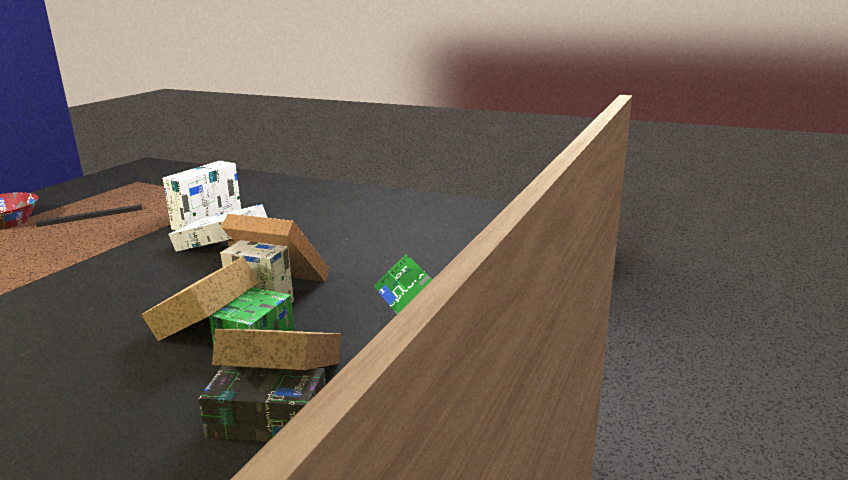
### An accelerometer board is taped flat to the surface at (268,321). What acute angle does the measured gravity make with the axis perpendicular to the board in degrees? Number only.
90

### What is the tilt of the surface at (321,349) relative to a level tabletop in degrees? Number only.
90

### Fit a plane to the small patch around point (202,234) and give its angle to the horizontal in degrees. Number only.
90

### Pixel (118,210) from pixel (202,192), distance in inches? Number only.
8

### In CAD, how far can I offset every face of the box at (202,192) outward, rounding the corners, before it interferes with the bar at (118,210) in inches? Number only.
5

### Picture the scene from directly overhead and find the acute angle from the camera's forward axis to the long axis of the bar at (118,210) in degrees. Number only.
61

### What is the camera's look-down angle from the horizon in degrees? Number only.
22

